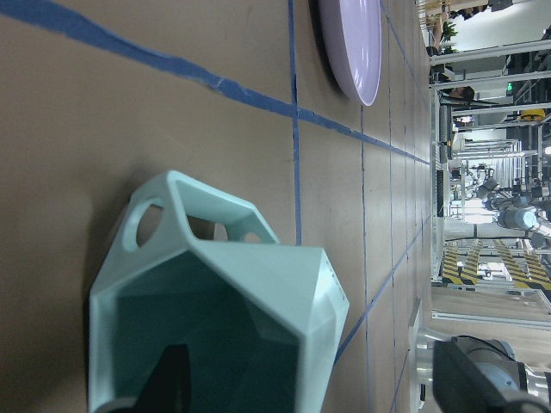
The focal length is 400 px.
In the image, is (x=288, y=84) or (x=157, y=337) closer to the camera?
(x=157, y=337)

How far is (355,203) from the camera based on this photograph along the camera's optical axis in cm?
50.1

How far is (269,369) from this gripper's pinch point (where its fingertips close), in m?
0.032

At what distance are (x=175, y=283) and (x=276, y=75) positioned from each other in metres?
0.176

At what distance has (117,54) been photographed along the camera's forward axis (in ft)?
0.491

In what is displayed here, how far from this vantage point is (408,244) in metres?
1.032

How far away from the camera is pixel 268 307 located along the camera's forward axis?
0.112 m

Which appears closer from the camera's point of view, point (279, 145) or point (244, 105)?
point (244, 105)

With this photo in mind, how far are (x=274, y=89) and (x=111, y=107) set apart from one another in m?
0.152

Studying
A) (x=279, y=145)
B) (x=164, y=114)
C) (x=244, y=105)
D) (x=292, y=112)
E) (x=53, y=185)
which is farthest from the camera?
(x=292, y=112)

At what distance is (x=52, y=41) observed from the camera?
0.411ft

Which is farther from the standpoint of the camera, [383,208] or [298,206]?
[383,208]

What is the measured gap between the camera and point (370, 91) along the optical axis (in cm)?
47.6

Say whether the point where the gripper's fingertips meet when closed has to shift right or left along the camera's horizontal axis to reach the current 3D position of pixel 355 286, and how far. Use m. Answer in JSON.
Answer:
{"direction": "right", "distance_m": 0.083}

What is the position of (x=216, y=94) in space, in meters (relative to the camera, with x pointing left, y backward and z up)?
(0.033, -0.212, 0.061)

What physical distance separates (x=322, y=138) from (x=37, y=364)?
11.95 inches

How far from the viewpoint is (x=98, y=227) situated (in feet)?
0.461

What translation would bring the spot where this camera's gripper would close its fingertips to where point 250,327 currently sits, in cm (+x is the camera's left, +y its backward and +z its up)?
(2.6, -3.8, -0.2)

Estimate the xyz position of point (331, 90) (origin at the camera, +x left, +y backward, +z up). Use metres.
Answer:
(-0.055, -0.408, 0.120)

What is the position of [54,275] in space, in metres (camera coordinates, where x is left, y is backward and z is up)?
(0.070, -0.125, -0.021)

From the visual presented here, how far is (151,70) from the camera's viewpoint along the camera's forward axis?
16.7 cm

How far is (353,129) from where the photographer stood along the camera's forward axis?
0.495 m

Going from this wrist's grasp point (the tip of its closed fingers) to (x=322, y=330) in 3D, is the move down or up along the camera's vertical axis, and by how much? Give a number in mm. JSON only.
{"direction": "up", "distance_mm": 18}

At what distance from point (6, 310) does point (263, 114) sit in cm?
18.9

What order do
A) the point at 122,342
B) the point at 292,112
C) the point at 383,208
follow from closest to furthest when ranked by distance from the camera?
the point at 122,342 → the point at 292,112 → the point at 383,208

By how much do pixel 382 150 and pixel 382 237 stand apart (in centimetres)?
14.9

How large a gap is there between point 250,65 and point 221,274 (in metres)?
0.170
